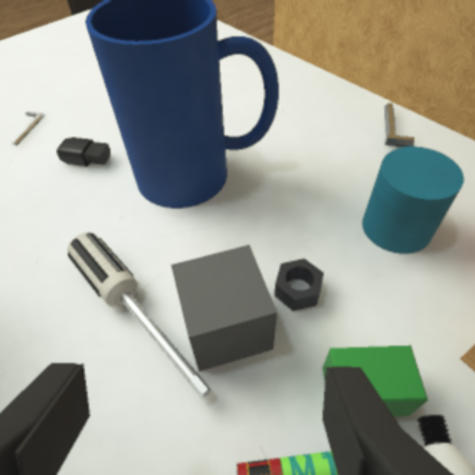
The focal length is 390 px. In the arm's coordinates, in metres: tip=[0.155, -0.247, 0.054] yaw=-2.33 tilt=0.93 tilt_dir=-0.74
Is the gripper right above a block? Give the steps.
Block: at (225, 307)
Where the gripper would land if lowered straight down: (225, 456)
Error right in the picture ≈ 0.000 m
Error up in the picture ≈ 0.057 m
Picture right, in the arm's axes = (cos(yaw), sin(yaw)) = (cos(-2.33), sin(-2.33)) = (-0.688, -0.725)
Picture up, in the arm's axes = (-sin(yaw), cos(yaw)) = (0.725, -0.688)
Move = error right × picture right + error up × picture up = 0.000 × (-0.688, -0.725) + 0.057 × (0.725, -0.688) = (0.041, -0.039) m
Target = tip + move = (0.155, -0.247) + (0.041, -0.039) = (0.196, -0.286) m
Distance to move = √(0.041² + (-0.039)²) = 0.057 m
Lined up (within 0.02 m)? 0.057 ≥ 0.02, so no
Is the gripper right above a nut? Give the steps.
Nut: at (304, 275)
Where the gripper would land if lowered straight down: (225, 456)
Error right in the picture ≈ 0.044 m
Error up in the picture ≈ 0.098 m
Picture right, in the arm's axes = (cos(yaw), sin(yaw)) = (cos(-2.33), sin(-2.33)) = (-0.688, -0.725)
Picture up, in the arm's axes = (-sin(yaw), cos(yaw)) = (0.725, -0.688)
Move = error right × picture right + error up × picture up = 0.044 × (-0.688, -0.725) + 0.098 × (0.725, -0.688) = (0.041, -0.099) m
Target = tip + move = (0.155, -0.247) + (0.041, -0.099) = (0.196, -0.346) m
Distance to move = √(0.041² + (-0.099)²) = 0.107 m
Lined up (within 0.02 m)? 0.107 ≥ 0.02, so no
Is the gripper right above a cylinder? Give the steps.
Cylinder: at (410, 199)
Where the gripper would land if lowered straight down: (225, 456)
Error right in the picture ≈ 0.099 m
Error up in the picture ≈ 0.121 m
Picture right, in the arm's axes = (cos(yaw), sin(yaw)) = (cos(-2.33), sin(-2.33)) = (-0.688, -0.725)
Picture up, in the arm's axes = (-sin(yaw), cos(yaw)) = (0.725, -0.688)
Move = error right × picture right + error up × picture up = 0.099 × (-0.688, -0.725) + 0.121 × (0.725, -0.688) = (0.020, -0.155) m
Target = tip + move = (0.155, -0.247) + (0.020, -0.155) = (0.175, -0.402) m
Distance to move = √(0.020² + (-0.155)²) = 0.156 m
Lined up (within 0.02 m)? 0.156 ≥ 0.02, so no
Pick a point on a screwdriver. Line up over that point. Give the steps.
Screwdriver: at (123, 292)
Where the gripper would land if lowered straight down: (225, 456)
Error right in the picture ≈ -0.059 m
Error up in the picture ≈ 0.080 m
Picture right, in the arm's axes = (cos(yaw), sin(yaw)) = (cos(-2.33), sin(-2.33)) = (-0.688, -0.725)
Picture up, in the arm's axes = (-sin(yaw), cos(yaw)) = (0.725, -0.688)
Move = error right × picture right + error up × picture up = -0.059 × (-0.688, -0.725) + 0.080 × (0.725, -0.688) = (0.099, -0.012) m
Target = tip + move = (0.155, -0.247) + (0.099, -0.012) = (0.254, -0.259) m
Distance to move = √(0.099² + (-0.012)²) = 0.100 m
Lined up before moving (within 0.02 m)? 0.100 ≥ 0.02, so no
